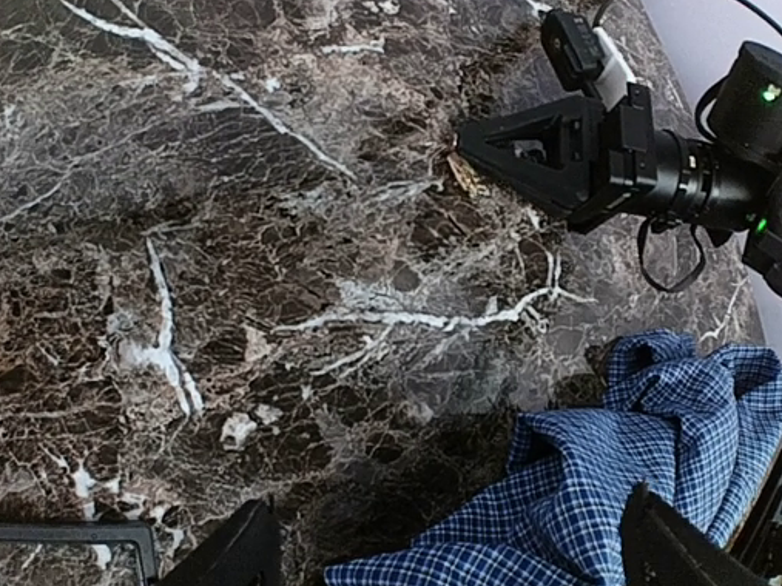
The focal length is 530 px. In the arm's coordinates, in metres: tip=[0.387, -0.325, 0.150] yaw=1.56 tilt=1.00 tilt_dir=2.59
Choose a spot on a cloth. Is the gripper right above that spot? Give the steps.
Cloth: pixel (688, 424)
Going straight down, the gripper lands at: (236, 487)
Error right in the picture ≈ 0.227 m
Error up in the picture ≈ 0.022 m
Picture right, in the arm's axes = (cos(yaw), sin(yaw)) = (cos(1.56), sin(1.56)) = (0.011, 1.000)
Picture up, in the arm's axes = (-sin(yaw), cos(yaw)) = (-1.000, 0.011)
Move = error right × picture right + error up × picture up = 0.227 × (0.011, 1.000) + 0.022 × (-1.000, 0.011) = (-0.020, 0.227) m
New position = tip + move = (0.387, -0.325) + (-0.020, 0.227) = (0.367, -0.098) m
Distance to move = √((-0.020)² + 0.227²) = 0.228 m
Lined up (within 0.02 m)? 0.228 ≥ 0.02, so no
